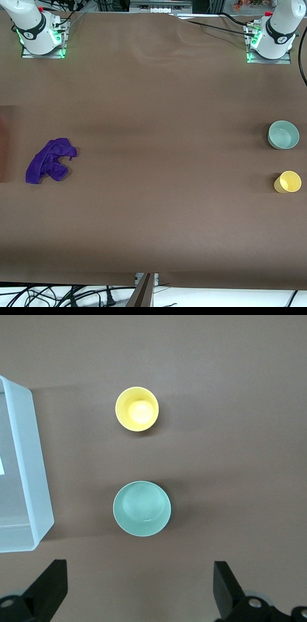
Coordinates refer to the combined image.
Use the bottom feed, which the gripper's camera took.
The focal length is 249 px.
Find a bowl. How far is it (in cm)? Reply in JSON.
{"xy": [142, 508], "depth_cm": 55.6}
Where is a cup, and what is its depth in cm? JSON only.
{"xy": [136, 408], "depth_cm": 51.1}
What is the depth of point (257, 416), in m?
0.513
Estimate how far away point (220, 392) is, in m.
0.506
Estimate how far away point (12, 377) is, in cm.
50.9
